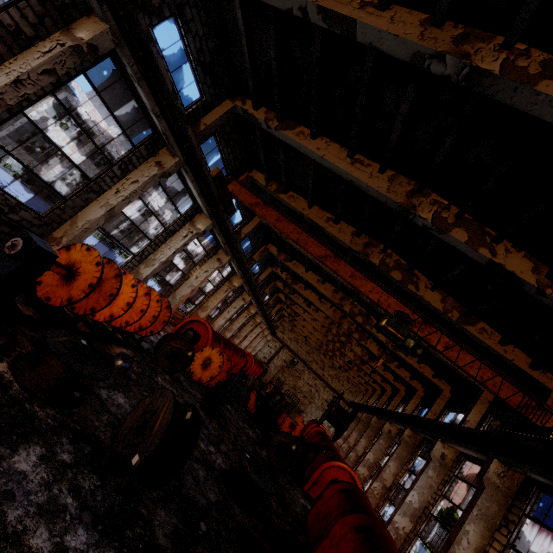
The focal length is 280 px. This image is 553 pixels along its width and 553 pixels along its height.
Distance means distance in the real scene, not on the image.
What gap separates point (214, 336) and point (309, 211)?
9765mm

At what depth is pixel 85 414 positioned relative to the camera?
222 inches

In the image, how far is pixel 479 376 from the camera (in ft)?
34.1

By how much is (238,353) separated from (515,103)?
23216 millimetres

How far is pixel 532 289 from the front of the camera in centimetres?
824

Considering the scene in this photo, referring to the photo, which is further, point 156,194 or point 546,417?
point 156,194

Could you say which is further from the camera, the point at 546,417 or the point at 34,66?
the point at 546,417

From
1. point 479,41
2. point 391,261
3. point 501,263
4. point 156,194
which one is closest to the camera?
point 479,41

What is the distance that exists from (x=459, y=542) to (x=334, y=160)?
1412 centimetres

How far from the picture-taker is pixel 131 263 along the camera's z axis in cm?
1413

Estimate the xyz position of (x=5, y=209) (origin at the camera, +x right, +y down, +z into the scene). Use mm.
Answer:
(-8503, -2102, 8680)

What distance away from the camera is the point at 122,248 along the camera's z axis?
3528 cm

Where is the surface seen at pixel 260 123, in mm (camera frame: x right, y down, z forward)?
(-686, -6545, 11867)

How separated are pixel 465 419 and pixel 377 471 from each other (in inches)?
391

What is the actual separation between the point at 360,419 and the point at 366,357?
25.2 ft

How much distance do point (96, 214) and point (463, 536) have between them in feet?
57.0

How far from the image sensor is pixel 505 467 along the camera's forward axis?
10.1 m

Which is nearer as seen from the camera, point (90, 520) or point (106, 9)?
point (90, 520)

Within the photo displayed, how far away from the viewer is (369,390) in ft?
131

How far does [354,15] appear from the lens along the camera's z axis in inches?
252

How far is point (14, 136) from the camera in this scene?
100 ft

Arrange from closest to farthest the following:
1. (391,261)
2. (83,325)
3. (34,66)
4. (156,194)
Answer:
(34,66), (83,325), (391,261), (156,194)

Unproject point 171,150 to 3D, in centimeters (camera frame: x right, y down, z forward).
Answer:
(-419, -502, 1105)
